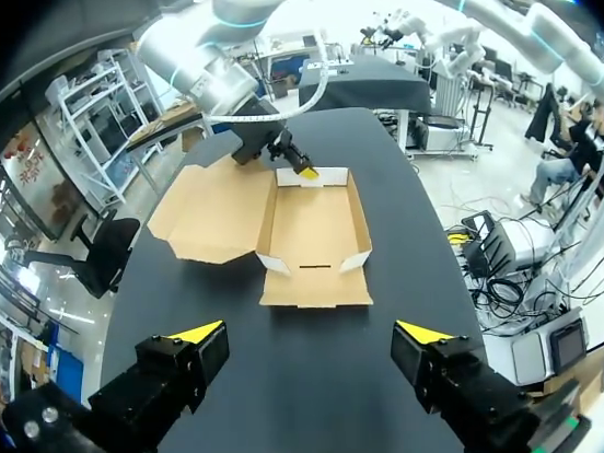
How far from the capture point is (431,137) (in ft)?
4.797

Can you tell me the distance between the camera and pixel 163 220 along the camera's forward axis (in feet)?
1.007

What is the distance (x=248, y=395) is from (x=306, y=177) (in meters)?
0.386

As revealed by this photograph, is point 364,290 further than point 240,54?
No

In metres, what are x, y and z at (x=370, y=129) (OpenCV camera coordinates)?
(0.198, -0.289, 0.615)

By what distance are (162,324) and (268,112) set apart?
0.412 metres

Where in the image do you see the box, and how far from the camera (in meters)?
(315, 233), 0.374 meters

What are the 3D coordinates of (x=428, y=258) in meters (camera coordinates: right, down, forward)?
(0.200, 0.048, 0.322)

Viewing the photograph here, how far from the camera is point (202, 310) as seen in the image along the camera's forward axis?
0.341 m

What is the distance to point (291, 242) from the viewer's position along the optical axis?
36.5cm

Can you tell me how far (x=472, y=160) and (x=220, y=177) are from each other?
2.111 metres

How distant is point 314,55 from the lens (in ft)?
10.470

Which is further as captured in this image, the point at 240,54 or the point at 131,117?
the point at 240,54

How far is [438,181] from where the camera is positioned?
58.10 inches

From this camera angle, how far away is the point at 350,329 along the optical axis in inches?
11.03

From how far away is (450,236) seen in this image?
3.602 ft

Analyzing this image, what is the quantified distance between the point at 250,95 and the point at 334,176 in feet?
0.728

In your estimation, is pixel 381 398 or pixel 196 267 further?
pixel 196 267
